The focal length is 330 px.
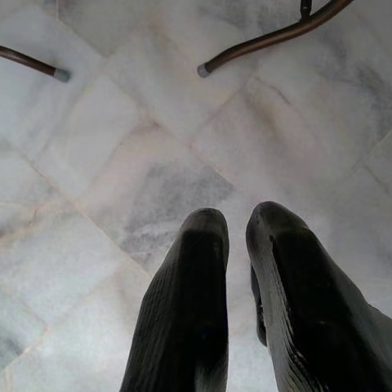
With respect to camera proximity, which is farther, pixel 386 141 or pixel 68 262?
pixel 68 262

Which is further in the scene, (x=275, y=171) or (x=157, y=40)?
(x=157, y=40)

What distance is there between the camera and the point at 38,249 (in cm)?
73.7

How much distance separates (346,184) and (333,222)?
0.250 ft

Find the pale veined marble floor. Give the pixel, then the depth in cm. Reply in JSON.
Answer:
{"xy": [112, 163], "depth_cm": 72.2}

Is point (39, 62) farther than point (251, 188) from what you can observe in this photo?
Yes

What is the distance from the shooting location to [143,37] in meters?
0.75

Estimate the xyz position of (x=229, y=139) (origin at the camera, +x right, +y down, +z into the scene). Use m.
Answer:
(0.069, -0.117, 0.680)

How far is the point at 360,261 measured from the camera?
60.8cm

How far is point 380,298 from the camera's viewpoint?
594mm

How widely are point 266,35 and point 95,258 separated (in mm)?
547

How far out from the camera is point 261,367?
24.37 inches

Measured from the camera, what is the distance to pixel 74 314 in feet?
2.31

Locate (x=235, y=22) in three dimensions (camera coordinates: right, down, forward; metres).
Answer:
(0.086, -0.374, 0.707)

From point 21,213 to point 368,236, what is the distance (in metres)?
0.73

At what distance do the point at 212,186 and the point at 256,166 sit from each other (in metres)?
0.10

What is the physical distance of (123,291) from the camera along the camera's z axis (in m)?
0.69

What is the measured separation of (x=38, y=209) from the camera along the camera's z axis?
2.452ft
